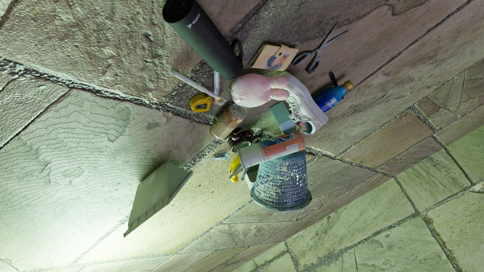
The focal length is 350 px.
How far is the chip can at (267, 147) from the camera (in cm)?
113.4
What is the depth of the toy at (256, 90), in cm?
94.0
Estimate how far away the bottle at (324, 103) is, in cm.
114.9
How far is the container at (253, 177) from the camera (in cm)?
144.1
